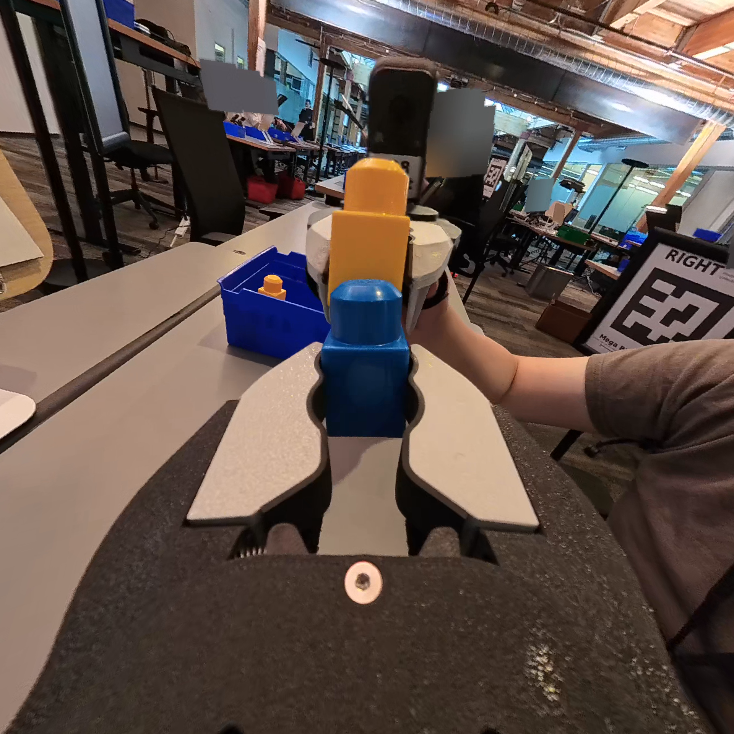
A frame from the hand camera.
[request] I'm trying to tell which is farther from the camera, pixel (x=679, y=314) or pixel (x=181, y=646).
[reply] pixel (x=679, y=314)
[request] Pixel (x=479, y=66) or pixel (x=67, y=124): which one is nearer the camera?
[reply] pixel (x=67, y=124)
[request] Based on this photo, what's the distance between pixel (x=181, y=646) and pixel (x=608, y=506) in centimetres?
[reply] 71.7
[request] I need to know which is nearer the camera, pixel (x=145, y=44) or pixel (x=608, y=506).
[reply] pixel (x=608, y=506)
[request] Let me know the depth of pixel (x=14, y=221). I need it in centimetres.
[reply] 24.6
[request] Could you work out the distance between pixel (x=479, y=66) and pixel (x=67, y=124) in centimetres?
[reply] 538.4
